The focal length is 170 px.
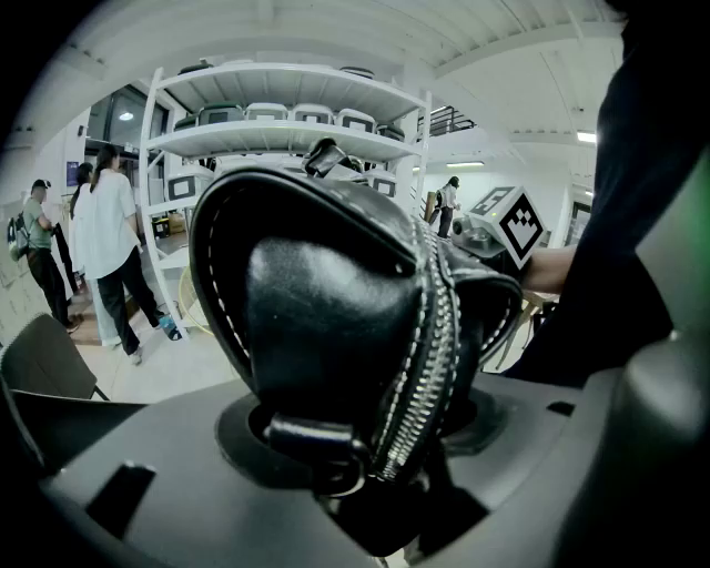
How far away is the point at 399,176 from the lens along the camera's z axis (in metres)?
1.450

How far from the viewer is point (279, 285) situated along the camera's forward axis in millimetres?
67

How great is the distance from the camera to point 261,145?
1.109 metres

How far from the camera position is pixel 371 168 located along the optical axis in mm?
1621

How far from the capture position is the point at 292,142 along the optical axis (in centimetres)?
110.1

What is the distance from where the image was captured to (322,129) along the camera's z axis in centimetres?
89.5

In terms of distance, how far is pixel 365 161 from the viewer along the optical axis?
62.17 inches

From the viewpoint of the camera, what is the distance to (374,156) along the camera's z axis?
141.8 cm

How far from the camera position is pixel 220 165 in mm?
870
